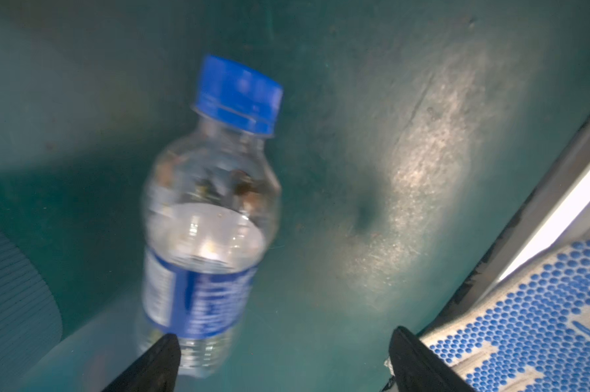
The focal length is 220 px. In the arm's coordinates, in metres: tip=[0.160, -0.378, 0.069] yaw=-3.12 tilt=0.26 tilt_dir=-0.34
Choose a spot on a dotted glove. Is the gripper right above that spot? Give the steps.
Dotted glove: pixel (524, 321)
Spot straight below the gripper: (299, 261)
Error right in the image ≈ 0.128 m
Error up in the image ≈ -0.015 m
Image right, in the arm's axes = (cos(yaw), sin(yaw)) = (cos(-3.12), sin(-3.12)) = (-1.000, -0.022)
Image up, in the arm's axes = (-sin(yaw), cos(yaw)) = (0.022, -1.000)
Move = error right * image right + error up * image up = 0.128 * (-1.000, -0.022) + (-0.015) * (0.022, -1.000) = (-0.128, 0.012) m
Goal = tip + move = (0.160, -0.378) + (-0.128, 0.012) = (0.032, -0.366) m
Length of the move = sqrt((-0.128)^2 + 0.012^2) = 0.129 m
Lined up (within 0.02 m)? 0.129 >= 0.02, so no
